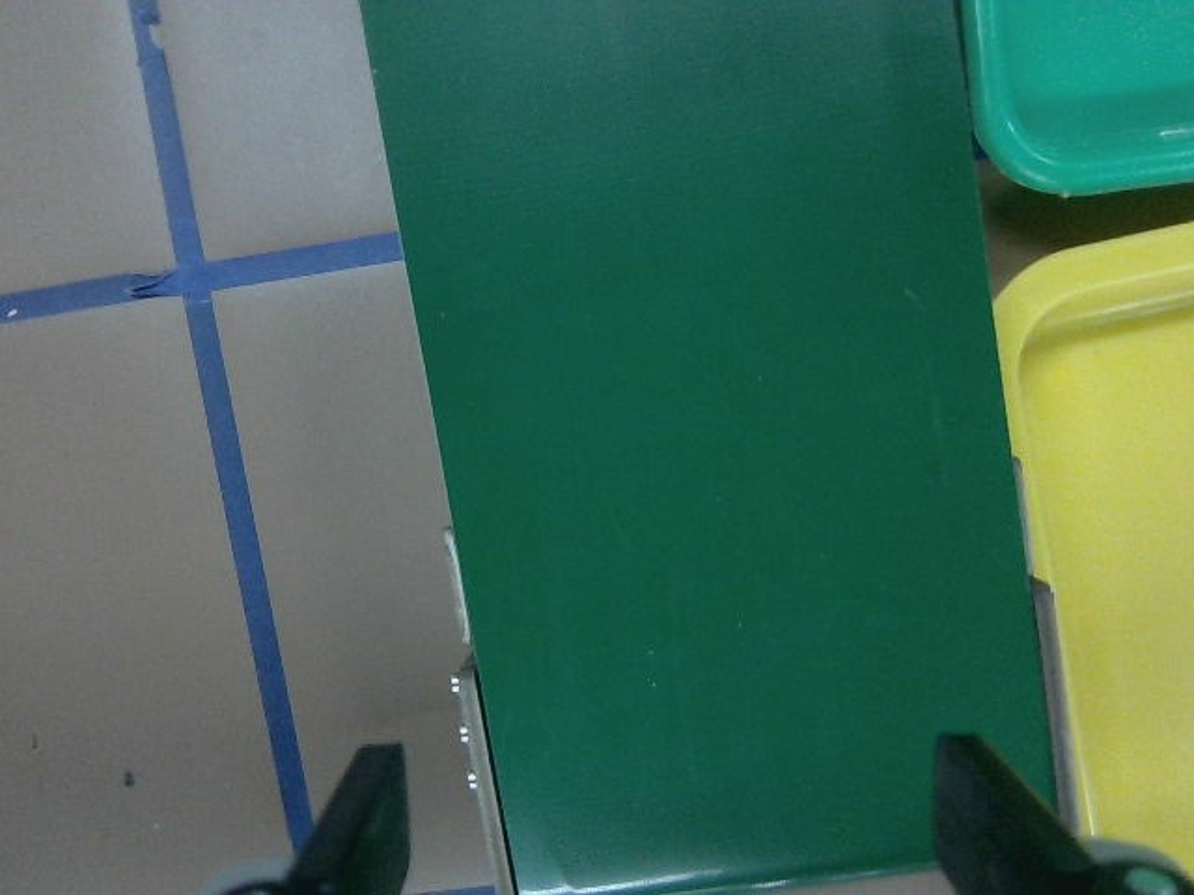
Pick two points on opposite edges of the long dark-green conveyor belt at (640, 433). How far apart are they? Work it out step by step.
Real size ≈ 14.6 cm
Endpoints: (443, 459), (998, 387)
Size in the image = sqrt((998 - 443)^2 + (459 - 387)^2) = 560 px
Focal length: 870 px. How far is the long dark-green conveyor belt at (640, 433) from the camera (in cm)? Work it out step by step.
Depth = focal length * real size / size in the image = 870 * 14.6 / 560 = 22.7 cm
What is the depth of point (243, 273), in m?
0.303
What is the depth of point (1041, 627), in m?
0.228
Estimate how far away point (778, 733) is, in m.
0.236
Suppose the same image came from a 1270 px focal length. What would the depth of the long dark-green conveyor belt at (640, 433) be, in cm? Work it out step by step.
Depth = focal length * real size / size in the image = 1270 * 14.6 / 560 = 33.1 cm
